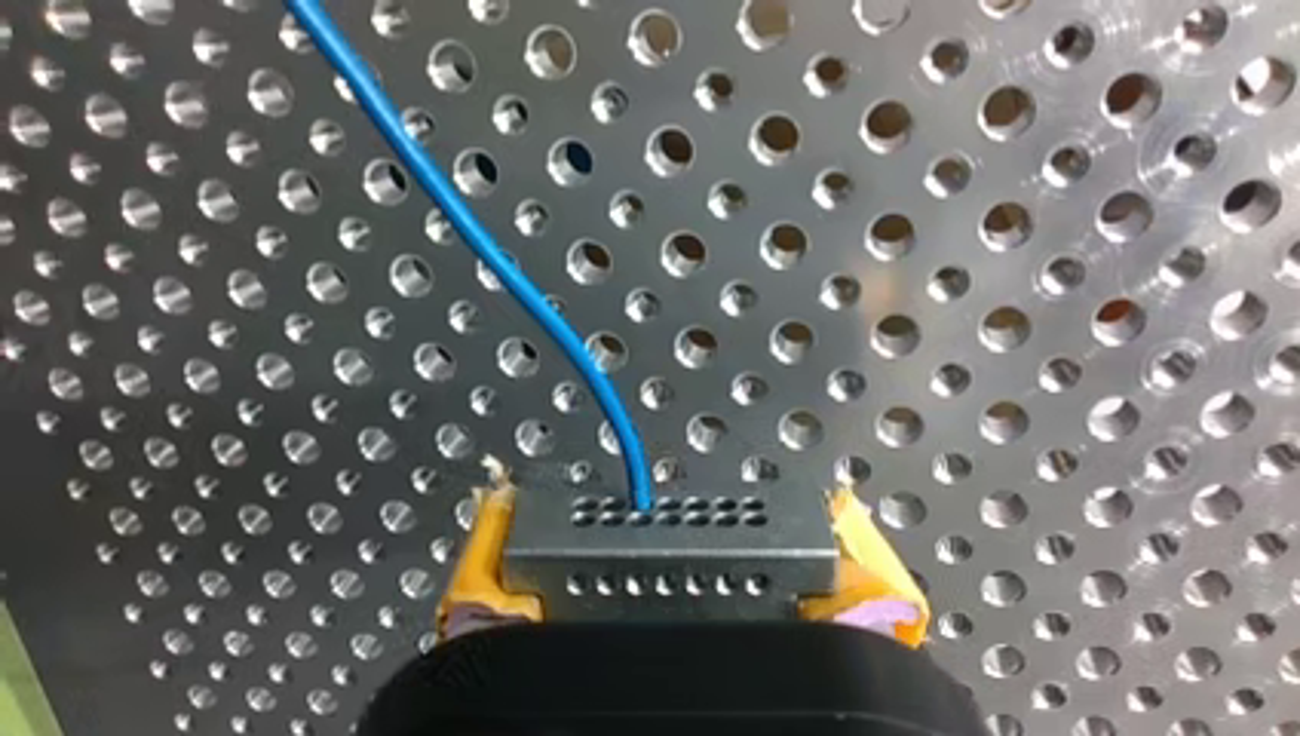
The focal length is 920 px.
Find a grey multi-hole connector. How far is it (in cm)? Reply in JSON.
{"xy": [718, 556], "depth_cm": 11.1}
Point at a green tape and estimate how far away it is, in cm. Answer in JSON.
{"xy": [35, 706], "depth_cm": 29.0}
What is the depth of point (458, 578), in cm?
11.9
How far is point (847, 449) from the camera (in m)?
0.196
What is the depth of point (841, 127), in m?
0.169
